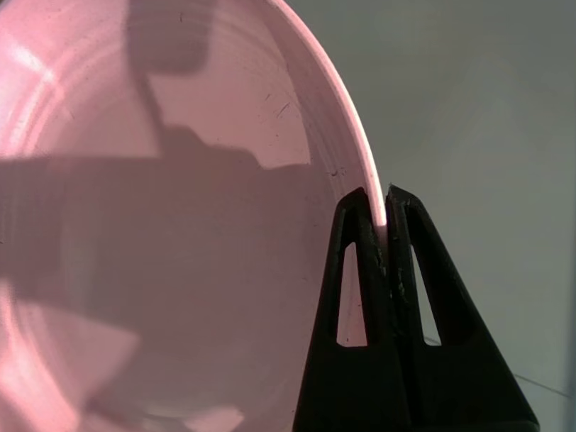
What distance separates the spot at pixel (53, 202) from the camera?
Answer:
I'd say 21.5 cm.
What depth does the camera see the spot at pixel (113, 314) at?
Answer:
The depth is 21.5 cm.
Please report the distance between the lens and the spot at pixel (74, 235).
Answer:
It's about 21.7 cm away.
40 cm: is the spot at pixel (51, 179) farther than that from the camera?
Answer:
no
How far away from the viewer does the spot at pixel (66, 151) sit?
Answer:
The camera is 20.8 cm from the spot at pixel (66, 151).
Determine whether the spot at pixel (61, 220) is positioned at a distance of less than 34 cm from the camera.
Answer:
yes
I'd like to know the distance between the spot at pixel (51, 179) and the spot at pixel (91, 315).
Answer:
The distance is about 6.2 cm.
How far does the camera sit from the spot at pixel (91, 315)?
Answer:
The depth is 21.8 cm.
